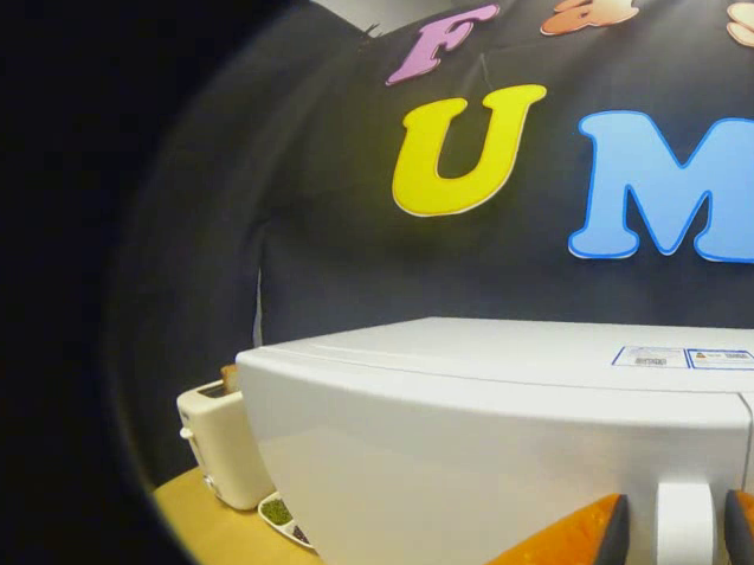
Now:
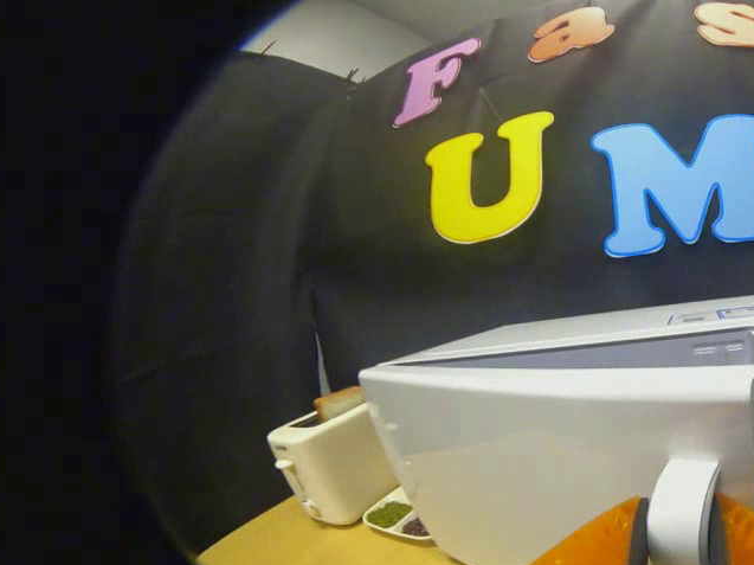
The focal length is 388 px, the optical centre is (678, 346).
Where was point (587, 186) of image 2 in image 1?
[564, 172]
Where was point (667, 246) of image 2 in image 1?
[638, 254]
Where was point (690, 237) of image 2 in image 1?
[667, 247]
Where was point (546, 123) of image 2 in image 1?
[536, 98]
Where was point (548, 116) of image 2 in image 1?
[541, 91]
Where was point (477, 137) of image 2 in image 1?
[461, 103]
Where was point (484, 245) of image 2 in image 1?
[439, 221]
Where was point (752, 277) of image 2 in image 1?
[728, 304]
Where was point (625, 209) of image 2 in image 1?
[600, 203]
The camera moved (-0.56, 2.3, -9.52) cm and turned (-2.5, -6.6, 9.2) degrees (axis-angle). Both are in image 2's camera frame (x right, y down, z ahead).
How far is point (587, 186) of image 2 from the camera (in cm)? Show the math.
In image 1: (564, 172)
Lens distortion: too large to triangulate
Estimated depth ≈ 66.3 cm
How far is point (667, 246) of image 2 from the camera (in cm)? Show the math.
In image 1: (638, 254)
Lens distortion: too large to triangulate
Estimated depth ≈ 67.2 cm
